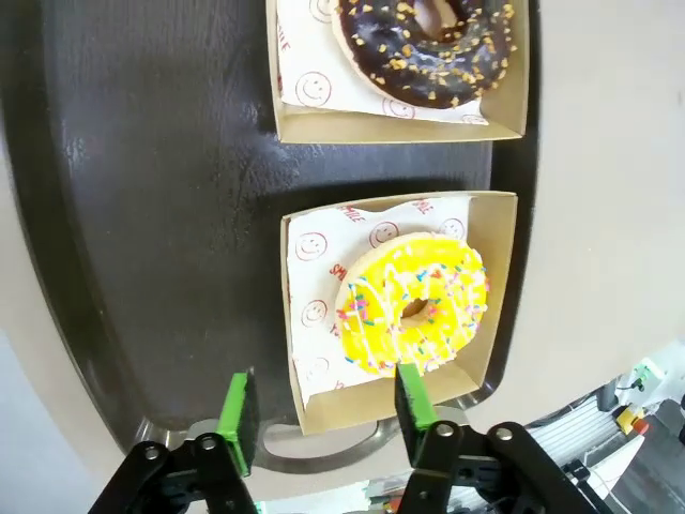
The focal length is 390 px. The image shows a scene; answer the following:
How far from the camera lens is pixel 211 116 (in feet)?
0.58

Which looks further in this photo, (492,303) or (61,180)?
(492,303)

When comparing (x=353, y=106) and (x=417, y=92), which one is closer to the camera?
(x=417, y=92)

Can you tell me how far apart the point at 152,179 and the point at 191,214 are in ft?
0.09

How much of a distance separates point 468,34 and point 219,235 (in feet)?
0.54

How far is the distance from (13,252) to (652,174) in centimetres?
51.9

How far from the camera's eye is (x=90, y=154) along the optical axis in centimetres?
16.6

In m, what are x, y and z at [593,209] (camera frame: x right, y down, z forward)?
(0.216, -0.046, 0.273)

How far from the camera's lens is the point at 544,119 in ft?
0.75

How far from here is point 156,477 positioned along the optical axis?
3.50 inches

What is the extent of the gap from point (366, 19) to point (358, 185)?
3.61 inches

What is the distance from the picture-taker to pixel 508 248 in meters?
0.22

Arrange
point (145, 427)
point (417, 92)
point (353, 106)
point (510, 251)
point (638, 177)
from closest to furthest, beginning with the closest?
point (417, 92) < point (353, 106) < point (510, 251) < point (145, 427) < point (638, 177)

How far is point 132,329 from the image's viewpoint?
212 mm

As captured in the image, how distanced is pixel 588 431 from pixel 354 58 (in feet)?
3.28

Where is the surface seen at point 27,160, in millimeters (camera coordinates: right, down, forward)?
(-153, -52, 145)

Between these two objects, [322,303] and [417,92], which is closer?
[417,92]

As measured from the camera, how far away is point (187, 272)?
0.681 ft

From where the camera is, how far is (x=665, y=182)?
294 millimetres

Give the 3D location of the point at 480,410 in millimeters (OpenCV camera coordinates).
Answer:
(137, 138, 333)

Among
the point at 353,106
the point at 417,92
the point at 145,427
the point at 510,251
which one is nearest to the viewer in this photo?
the point at 417,92

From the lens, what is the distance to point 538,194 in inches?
9.89

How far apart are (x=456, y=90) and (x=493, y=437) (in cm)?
14.5
